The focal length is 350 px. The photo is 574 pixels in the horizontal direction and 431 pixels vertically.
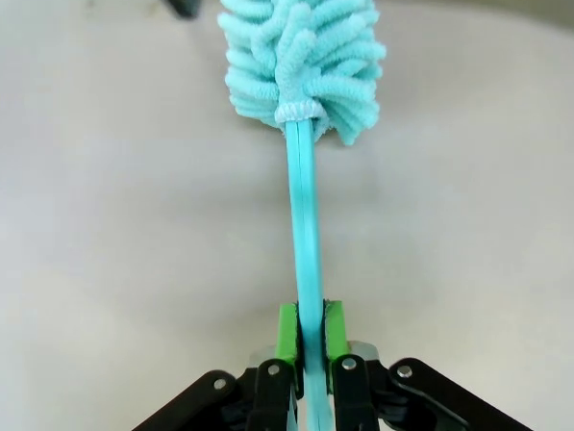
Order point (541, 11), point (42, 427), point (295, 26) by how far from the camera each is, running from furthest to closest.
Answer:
point (42, 427) → point (541, 11) → point (295, 26)

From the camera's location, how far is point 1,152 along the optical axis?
211mm

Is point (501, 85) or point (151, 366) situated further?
point (151, 366)

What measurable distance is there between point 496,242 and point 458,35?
0.445 feet

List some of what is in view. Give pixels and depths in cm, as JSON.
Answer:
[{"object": "teal fluffy duster", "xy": [303, 53], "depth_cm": 12.1}]

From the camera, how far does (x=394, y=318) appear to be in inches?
7.73

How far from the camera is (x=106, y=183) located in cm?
20.5

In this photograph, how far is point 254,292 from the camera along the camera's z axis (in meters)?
0.201

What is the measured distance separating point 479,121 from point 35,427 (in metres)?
0.445

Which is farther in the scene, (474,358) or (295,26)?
(474,358)

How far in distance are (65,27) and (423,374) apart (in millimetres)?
308

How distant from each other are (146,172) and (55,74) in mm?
117

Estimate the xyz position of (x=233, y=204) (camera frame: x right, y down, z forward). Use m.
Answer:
(-0.031, -0.006, 0.200)

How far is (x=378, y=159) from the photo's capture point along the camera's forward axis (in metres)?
0.194

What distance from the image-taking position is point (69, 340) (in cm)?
21.3

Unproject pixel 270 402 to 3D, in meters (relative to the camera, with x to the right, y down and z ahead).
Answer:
(-0.005, 0.052, 0.088)

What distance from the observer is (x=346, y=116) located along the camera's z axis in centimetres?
14.5

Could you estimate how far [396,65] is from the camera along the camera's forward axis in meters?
0.191
